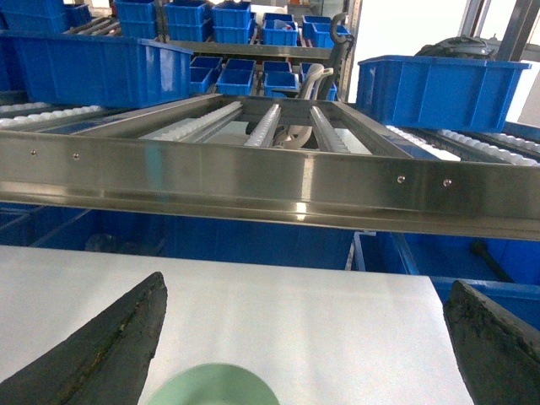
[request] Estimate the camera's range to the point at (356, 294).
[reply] About 456 mm.
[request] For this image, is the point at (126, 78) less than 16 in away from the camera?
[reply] No.
